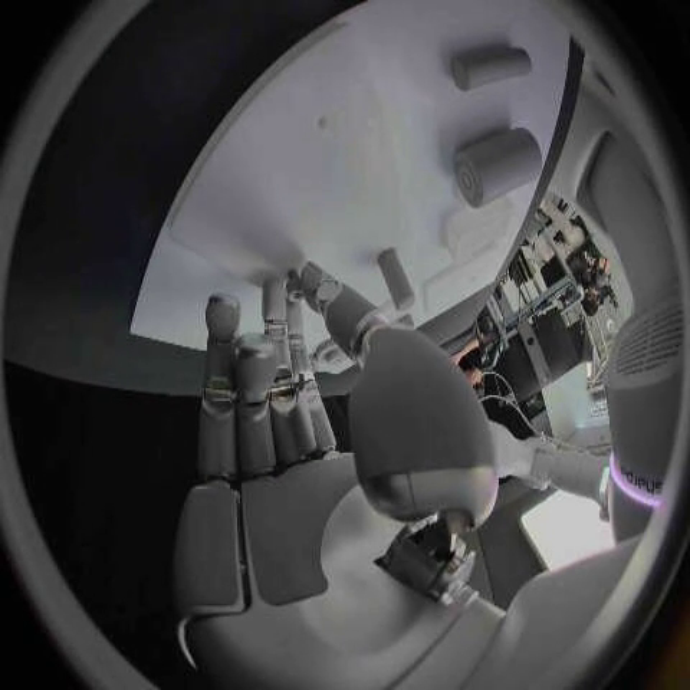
Tell me how far it is between the board at (331,160) and the spot at pixel (453,150). I need it in mm.

roughly 85 millimetres

What's the camera depth reading for the spot at pixel (199,344) in mm?

Close to 165 millimetres.

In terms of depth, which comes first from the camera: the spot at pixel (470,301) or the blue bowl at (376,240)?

I can't find the blue bowl in this picture.

What is the depth value of the spot at pixel (324,128) in mm?

I'd say 67 millimetres.

